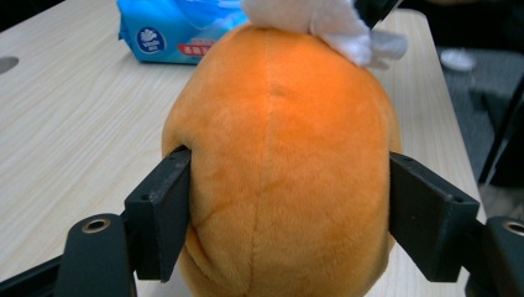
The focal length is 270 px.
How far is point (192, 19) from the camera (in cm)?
26.9
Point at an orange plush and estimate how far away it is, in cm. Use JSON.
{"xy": [278, 161], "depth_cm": 6.9}
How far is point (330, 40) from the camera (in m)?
0.089
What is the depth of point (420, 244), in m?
0.074
